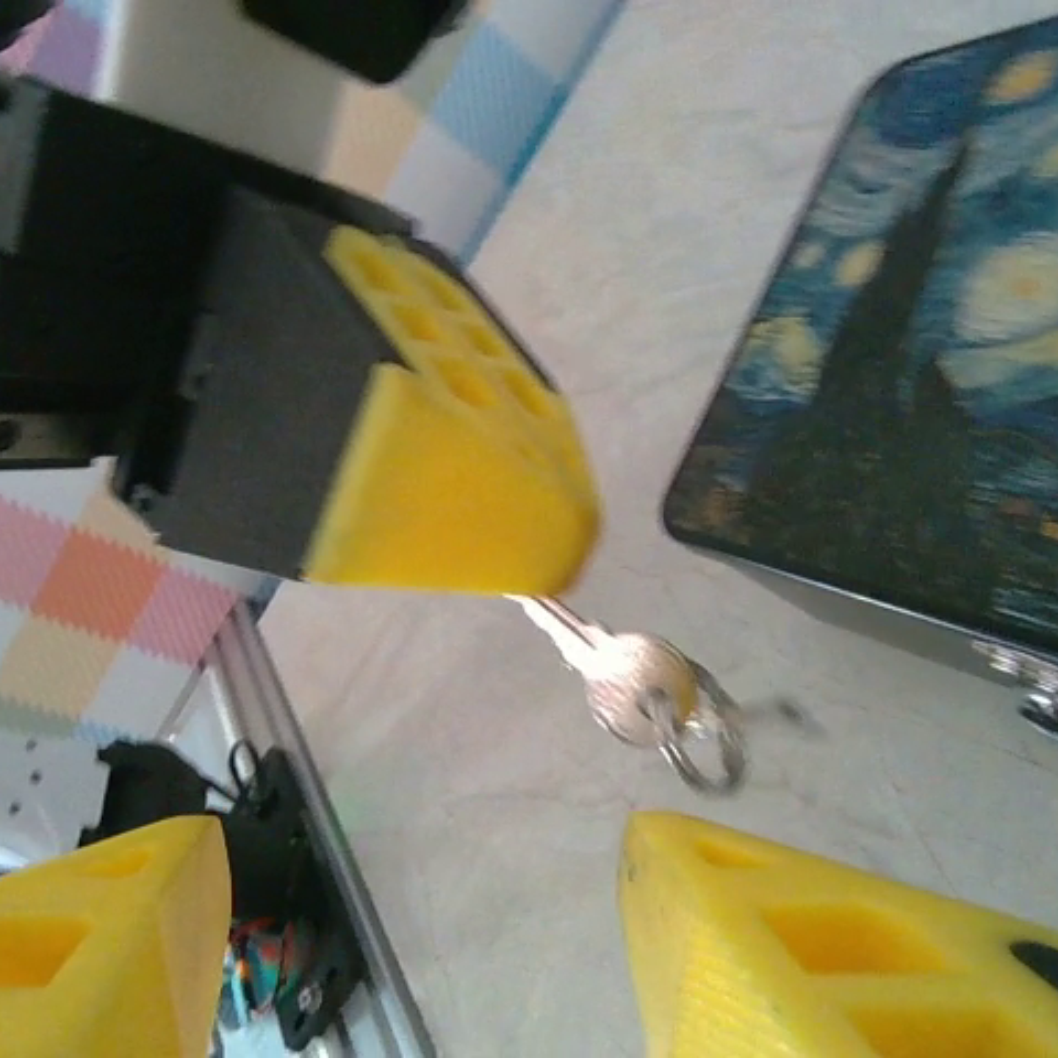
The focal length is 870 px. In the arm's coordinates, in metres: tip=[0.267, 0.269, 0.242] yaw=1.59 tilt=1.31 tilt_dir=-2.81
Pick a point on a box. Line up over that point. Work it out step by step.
Box: at (902, 375)
Going straight down, the gripper lands: right of the picture
Error right in the picture ≈ 0.041 m, ignoring height (the point only appears left of the landing spot because of the viewpoint)
Error up in the picture ≈ 0.154 m
Picture right, in the arm's axes = (cos(yaw), sin(yaw)) = (cos(1.59), sin(1.59)) = (-0.019, 1.000)
Picture up, in the arm's axes = (-sin(yaw), cos(yaw)) = (-1.000, -0.019)
Move = error right * picture right + error up * picture up = 0.041 * (-0.019, 1.000) + 0.154 * (-1.000, -0.019) = (-0.155, 0.038) m
Goal = tip + move = (0.267, 0.269) + (-0.155, 0.038) = (0.112, 0.307) m
Length of the move = sqrt((-0.155)^2 + 0.038^2) = 0.160 m
Lined up already (within 0.02 m)? 0.160 >= 0.02, so no
